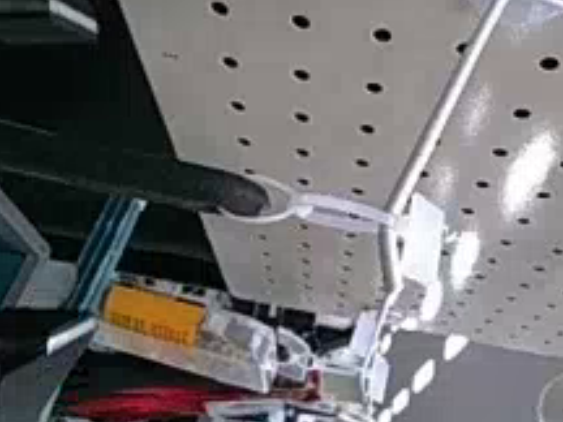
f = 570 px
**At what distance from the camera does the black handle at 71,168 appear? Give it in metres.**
Around 0.129 m.

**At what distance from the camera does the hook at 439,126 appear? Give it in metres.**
Around 0.135 m.

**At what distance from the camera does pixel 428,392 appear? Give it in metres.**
Around 3.050 m.

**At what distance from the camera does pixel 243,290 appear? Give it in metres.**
Around 0.505 m.

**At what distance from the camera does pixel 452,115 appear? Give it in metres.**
Around 0.221 m.

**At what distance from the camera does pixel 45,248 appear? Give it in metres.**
Around 0.429 m.

